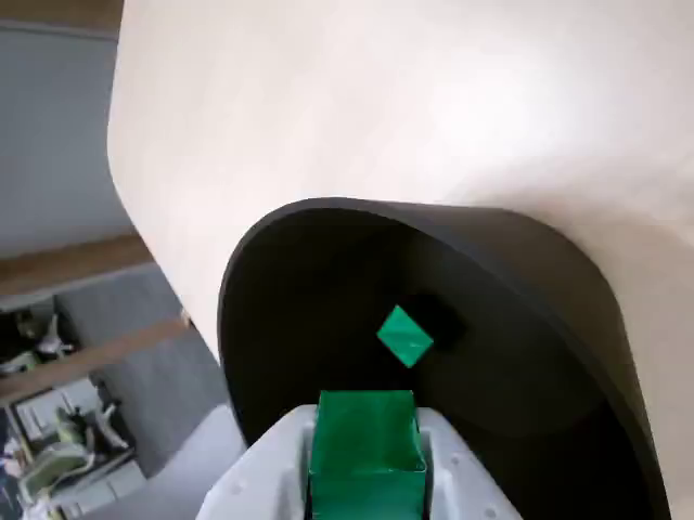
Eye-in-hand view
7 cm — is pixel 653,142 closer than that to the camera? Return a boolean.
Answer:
false
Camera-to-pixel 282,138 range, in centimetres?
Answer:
roughly 23.0 cm
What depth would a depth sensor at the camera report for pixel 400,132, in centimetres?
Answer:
roughly 18.3 cm
